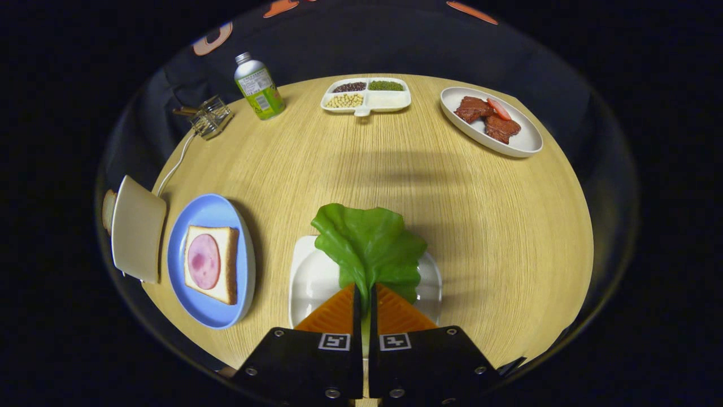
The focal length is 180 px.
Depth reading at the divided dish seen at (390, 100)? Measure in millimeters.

roughly 261 millimetres

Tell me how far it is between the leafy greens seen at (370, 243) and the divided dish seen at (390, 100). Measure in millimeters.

roughly 274 millimetres

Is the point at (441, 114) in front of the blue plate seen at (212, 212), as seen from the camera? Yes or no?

no

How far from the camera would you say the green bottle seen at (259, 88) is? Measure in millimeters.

roughly 218 millimetres

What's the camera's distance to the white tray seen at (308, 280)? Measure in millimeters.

roughly 164 millimetres

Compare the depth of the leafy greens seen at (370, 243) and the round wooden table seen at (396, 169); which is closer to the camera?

the leafy greens

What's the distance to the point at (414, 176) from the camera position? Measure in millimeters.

roughly 212 millimetres

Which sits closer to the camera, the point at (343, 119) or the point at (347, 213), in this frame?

the point at (347, 213)

